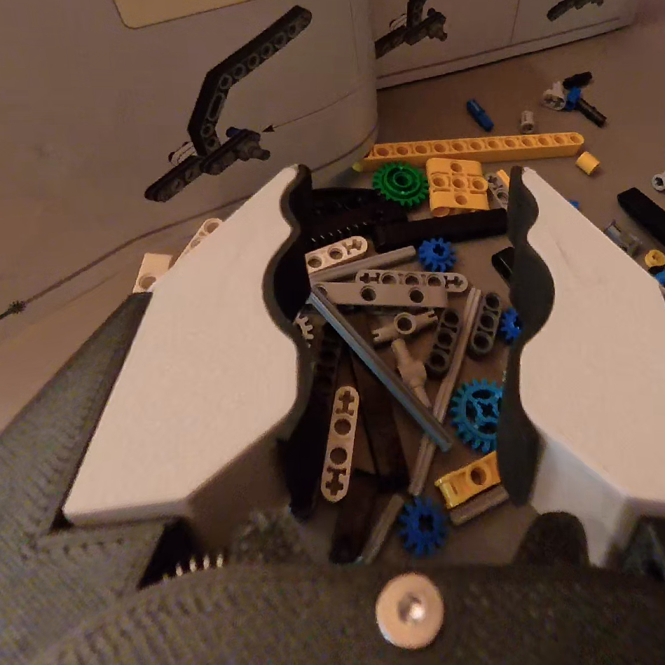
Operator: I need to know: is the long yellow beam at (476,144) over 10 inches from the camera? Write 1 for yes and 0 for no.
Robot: 0
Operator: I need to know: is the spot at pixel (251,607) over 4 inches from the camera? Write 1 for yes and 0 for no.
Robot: 0
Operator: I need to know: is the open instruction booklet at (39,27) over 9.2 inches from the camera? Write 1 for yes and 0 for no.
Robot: 0
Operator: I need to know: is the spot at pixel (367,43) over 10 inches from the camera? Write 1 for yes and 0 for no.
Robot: 0
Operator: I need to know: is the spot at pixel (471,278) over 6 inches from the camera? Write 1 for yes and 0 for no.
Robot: 1
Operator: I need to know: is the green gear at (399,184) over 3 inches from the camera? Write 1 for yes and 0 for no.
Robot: 1
